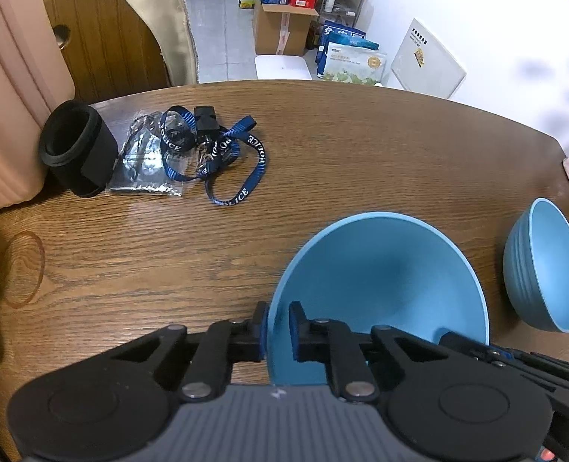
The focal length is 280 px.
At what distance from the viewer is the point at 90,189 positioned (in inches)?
8.25

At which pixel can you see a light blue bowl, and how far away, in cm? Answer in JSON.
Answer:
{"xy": [386, 275], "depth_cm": 19.1}

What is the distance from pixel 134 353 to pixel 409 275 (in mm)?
180

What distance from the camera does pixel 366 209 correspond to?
25.1cm

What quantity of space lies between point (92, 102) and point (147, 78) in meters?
0.113

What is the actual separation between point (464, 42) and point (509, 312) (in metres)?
1.025

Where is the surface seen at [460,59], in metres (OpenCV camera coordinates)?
(0.672, -0.662, 0.756)

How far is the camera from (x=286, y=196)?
0.245 metres

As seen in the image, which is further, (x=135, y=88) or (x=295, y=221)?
(x=135, y=88)

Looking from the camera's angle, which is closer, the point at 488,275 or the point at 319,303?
the point at 319,303

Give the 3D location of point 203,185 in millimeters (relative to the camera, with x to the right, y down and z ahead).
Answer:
(-72, -41, 238)

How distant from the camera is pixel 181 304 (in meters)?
0.197

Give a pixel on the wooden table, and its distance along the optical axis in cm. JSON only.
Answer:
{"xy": [356, 148], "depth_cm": 27.8}

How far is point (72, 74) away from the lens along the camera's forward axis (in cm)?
30.1

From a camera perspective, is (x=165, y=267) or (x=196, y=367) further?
(x=165, y=267)

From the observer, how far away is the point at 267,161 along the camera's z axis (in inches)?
10.10

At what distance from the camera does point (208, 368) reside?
6.7cm

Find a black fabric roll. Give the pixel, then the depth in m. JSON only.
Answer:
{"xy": [75, 151], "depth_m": 0.168}

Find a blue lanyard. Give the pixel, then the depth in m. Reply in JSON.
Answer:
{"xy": [221, 155], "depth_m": 0.234}

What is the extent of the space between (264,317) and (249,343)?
0.024 meters

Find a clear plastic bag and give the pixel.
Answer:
(142, 170)

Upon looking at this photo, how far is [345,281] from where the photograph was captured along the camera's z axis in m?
0.188
